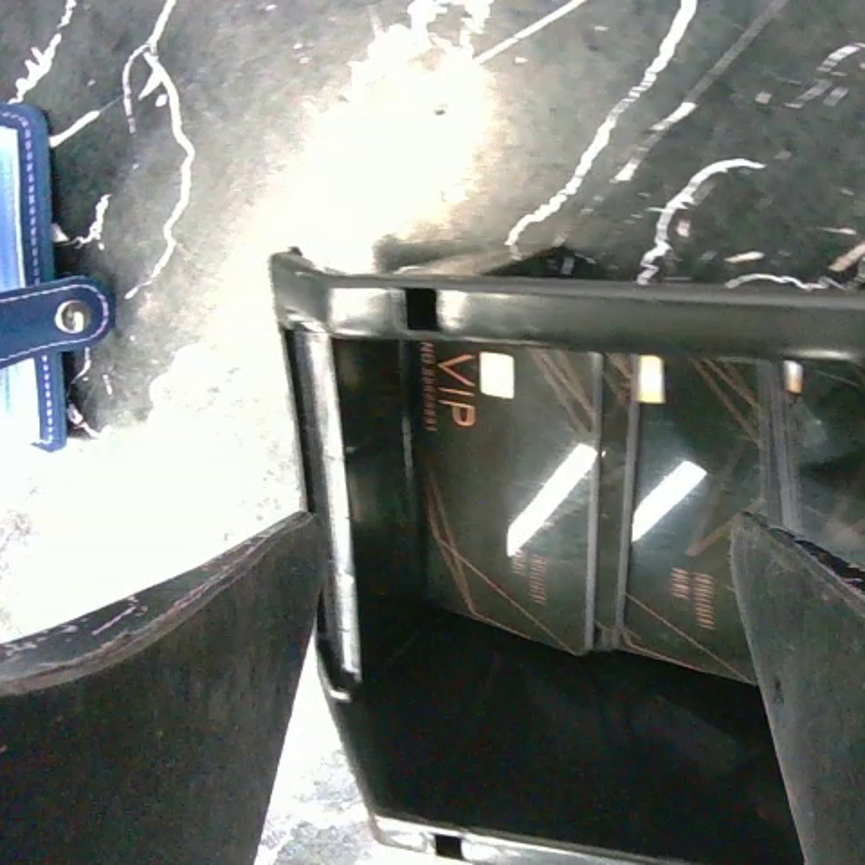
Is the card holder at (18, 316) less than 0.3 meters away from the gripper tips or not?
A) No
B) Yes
B
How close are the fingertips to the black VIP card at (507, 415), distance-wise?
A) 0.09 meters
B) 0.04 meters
B
